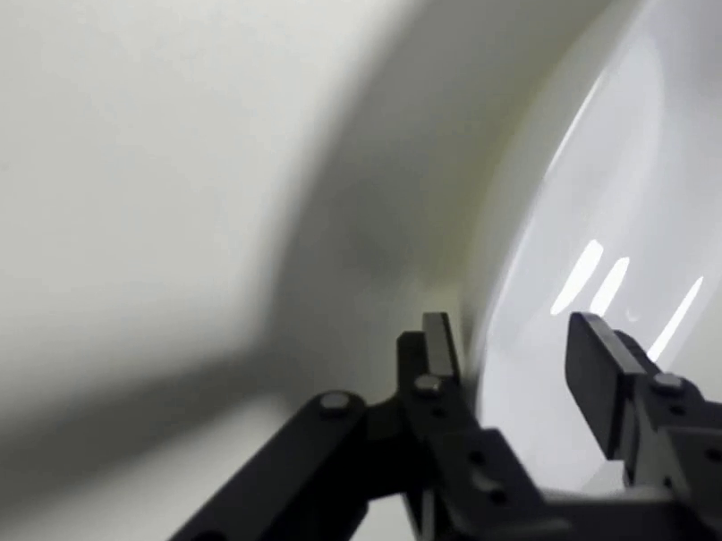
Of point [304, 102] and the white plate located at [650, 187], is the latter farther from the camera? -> Yes.
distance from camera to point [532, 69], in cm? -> 17.3cm.
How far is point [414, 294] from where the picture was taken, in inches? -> 7.1in.
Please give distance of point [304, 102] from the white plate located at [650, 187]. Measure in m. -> 0.165m.
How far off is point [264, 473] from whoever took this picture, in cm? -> 10.1cm.
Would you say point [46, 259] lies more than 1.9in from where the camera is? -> Yes.
